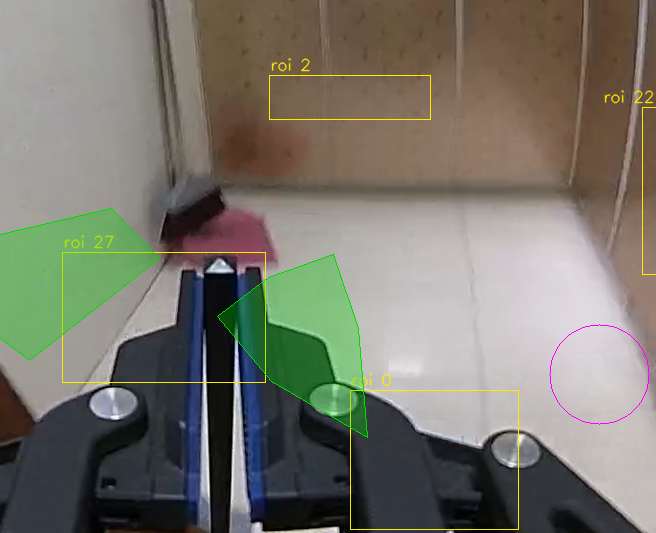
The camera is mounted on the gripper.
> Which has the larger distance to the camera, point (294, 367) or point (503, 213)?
point (503, 213)
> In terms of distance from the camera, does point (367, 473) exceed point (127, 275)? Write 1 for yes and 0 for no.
0
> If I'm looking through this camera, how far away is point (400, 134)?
1.709 meters
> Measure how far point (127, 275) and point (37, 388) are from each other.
0.395 meters
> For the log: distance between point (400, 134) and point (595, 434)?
1.046 meters
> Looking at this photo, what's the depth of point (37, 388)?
0.987 meters
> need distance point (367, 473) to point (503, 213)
1.724 meters
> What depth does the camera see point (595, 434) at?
1.015 meters
